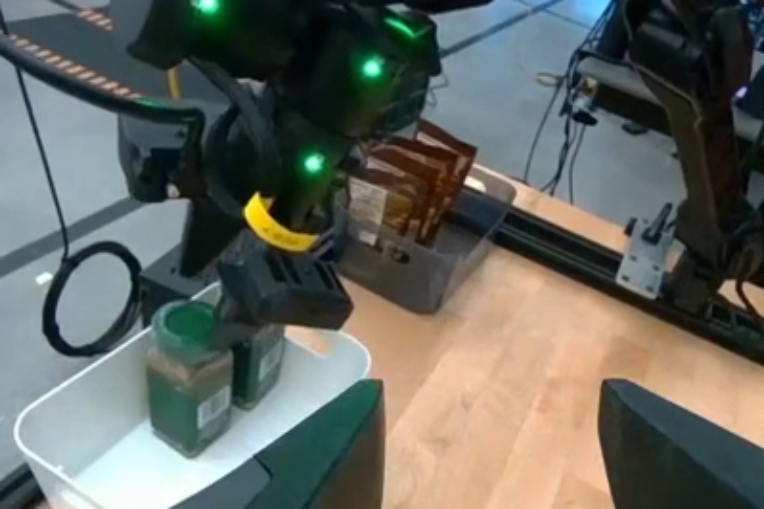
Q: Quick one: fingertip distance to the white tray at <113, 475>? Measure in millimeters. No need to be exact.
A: About 391mm
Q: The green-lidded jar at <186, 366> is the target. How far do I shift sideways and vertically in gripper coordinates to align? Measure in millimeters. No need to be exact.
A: 166mm left / 112mm down
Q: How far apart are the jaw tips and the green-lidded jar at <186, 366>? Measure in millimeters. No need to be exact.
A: About 326mm
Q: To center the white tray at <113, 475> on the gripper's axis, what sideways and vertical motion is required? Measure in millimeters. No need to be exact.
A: 226mm left / 192mm down
